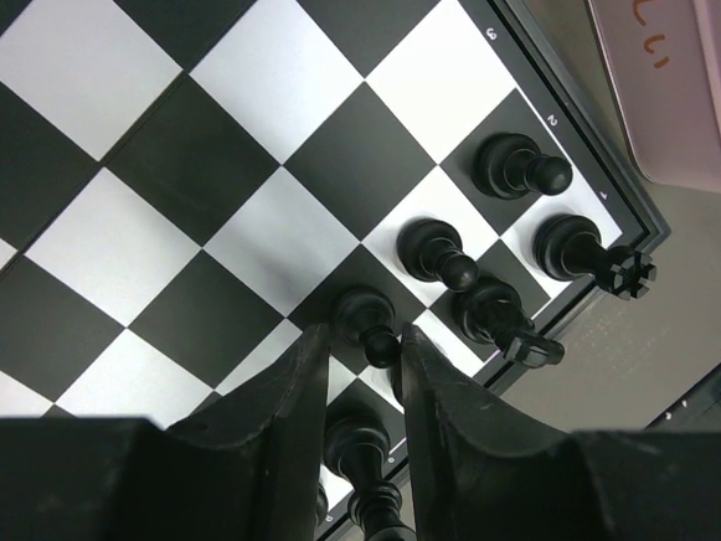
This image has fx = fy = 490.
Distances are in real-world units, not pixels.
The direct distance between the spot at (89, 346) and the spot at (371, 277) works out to 9.3cm.
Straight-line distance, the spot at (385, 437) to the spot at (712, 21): 16.1cm.
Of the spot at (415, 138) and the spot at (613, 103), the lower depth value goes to the spot at (415, 138).
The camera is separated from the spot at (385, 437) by 17.5cm.
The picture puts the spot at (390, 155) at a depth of 15.3cm.
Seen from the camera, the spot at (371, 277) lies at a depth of 16.4cm.
